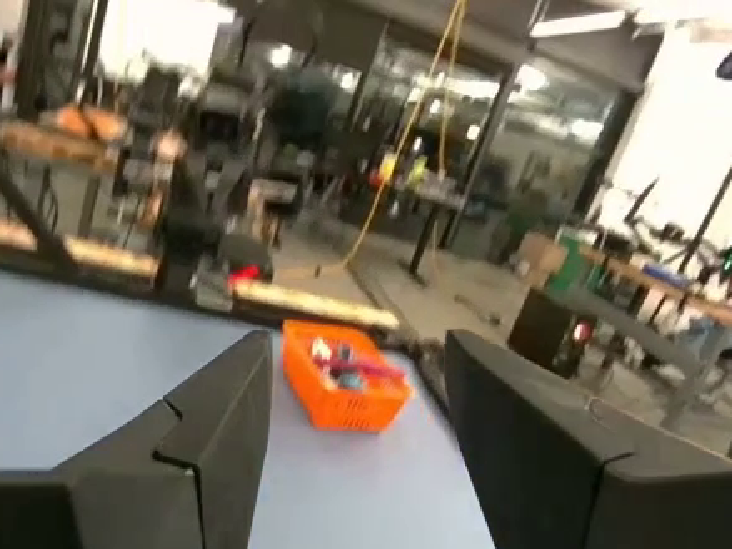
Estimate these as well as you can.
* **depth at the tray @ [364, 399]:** 59.4 centimetres
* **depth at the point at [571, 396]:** 7.9 centimetres
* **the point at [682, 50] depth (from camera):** 495.5 centimetres
